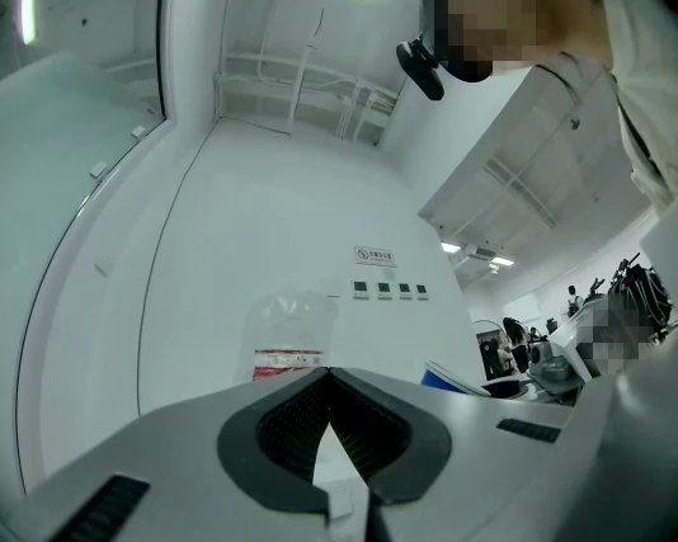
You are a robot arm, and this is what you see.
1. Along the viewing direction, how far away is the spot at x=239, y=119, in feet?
4.8
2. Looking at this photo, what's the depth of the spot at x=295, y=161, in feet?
4.5
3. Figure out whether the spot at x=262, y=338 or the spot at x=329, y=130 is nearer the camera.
spot at x=262, y=338
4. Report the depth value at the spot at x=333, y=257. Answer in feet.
3.3
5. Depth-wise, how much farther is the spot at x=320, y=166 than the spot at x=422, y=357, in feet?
1.8
